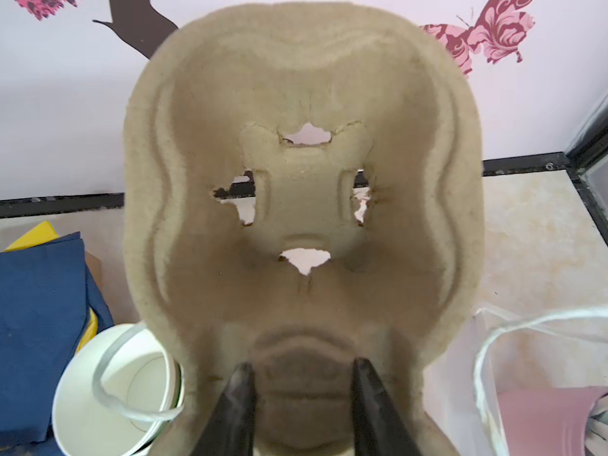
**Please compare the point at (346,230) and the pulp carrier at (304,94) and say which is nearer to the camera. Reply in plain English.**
Pretty sure it's the pulp carrier at (304,94).

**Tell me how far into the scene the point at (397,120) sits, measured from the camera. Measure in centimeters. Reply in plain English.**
It's roughly 11.0 centimeters from the lens.

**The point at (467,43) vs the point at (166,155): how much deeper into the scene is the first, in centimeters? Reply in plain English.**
by 28.1 centimeters

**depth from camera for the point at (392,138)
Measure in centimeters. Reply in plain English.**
About 11.4 centimeters from the camera.

